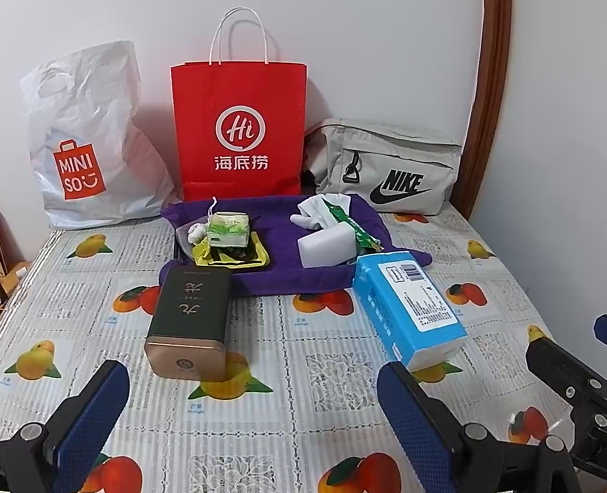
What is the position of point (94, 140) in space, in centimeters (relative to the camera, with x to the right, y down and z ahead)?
(-30.7, -17.0, 39.4)

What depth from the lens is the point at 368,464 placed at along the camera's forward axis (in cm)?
25.5

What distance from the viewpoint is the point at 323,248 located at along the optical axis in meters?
0.450

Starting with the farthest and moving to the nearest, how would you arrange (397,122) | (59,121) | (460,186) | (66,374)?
(460,186)
(397,122)
(59,121)
(66,374)

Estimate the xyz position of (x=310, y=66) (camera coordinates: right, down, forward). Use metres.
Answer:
(0.026, -0.375, 0.597)

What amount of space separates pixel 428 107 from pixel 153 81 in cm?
62.3

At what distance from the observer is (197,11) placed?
0.476 m

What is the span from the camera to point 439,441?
0.068 metres

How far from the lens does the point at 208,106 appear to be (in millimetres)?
490

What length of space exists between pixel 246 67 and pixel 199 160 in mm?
189

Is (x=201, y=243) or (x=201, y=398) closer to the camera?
(x=201, y=398)

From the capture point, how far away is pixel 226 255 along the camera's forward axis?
448 mm

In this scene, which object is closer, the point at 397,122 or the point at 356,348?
the point at 356,348

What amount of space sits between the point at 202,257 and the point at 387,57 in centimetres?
58.5

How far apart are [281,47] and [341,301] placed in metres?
0.501

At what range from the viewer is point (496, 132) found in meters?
0.699

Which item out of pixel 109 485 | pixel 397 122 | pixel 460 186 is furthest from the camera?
pixel 460 186

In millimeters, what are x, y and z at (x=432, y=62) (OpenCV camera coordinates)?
(324, -439, 636)

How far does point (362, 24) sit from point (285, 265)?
538mm

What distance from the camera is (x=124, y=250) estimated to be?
46.1 centimetres

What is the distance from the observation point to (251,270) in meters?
0.447

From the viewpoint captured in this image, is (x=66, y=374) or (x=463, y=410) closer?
(x=66, y=374)

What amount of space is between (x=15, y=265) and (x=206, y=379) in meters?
0.772
